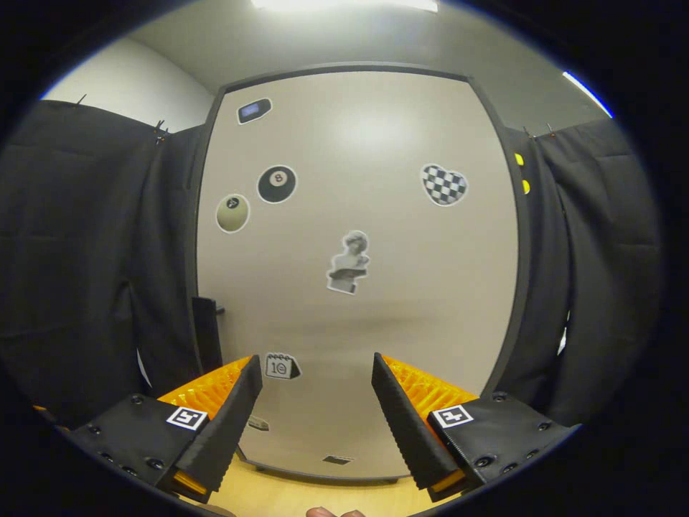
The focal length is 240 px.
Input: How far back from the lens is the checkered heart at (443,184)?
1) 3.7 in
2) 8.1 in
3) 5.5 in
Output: 2) 8.1 in
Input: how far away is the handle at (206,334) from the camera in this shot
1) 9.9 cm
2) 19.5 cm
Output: 2) 19.5 cm
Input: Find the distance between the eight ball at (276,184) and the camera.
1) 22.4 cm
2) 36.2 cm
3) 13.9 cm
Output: 1) 22.4 cm
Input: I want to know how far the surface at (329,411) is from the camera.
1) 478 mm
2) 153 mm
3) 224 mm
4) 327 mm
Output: 3) 224 mm
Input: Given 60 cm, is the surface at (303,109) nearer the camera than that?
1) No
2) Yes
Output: 2) Yes
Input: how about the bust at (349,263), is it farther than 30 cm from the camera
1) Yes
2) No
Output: 2) No
